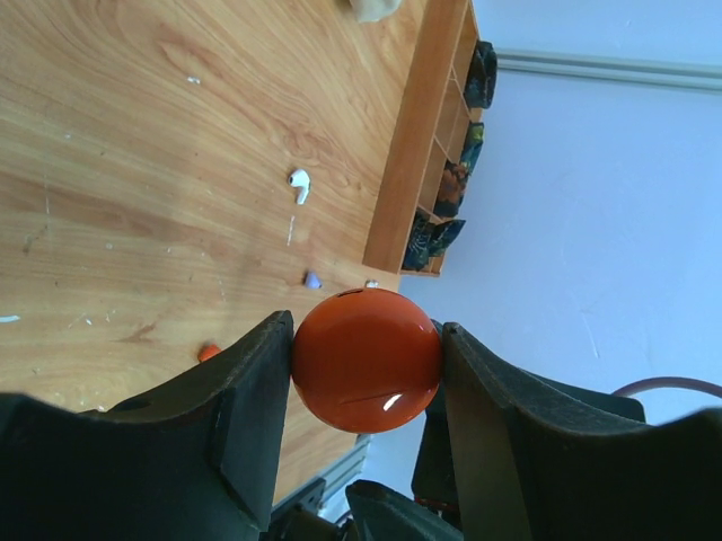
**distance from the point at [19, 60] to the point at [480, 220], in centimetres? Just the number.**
71.7

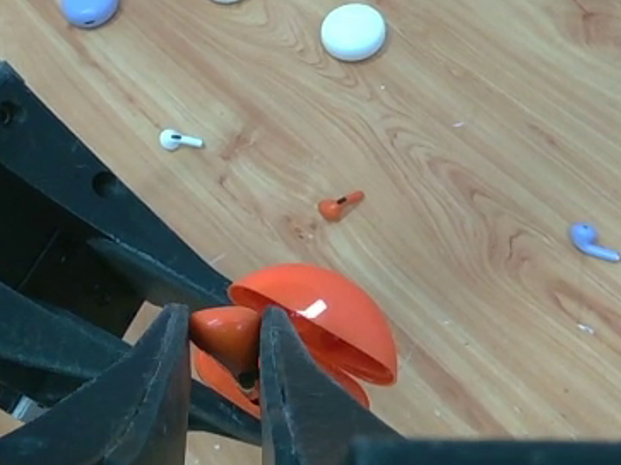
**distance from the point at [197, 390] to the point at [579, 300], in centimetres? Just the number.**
30.7

